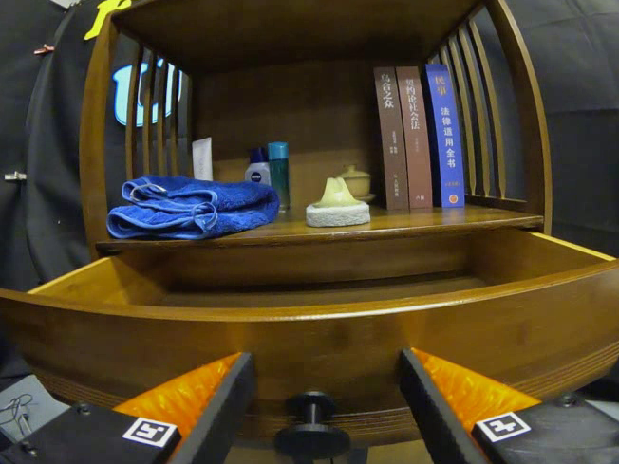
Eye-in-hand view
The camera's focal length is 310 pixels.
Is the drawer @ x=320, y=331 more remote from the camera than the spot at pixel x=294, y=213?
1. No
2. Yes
1. No
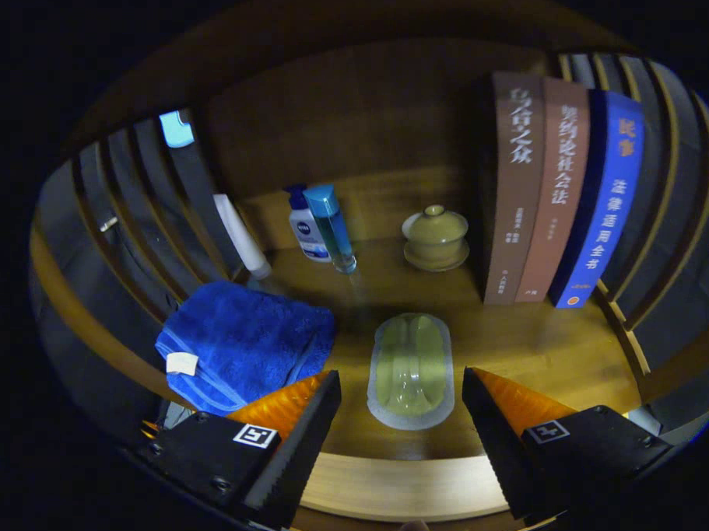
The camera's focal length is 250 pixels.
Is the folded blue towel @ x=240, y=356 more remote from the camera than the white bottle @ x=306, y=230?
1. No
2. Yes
1. No
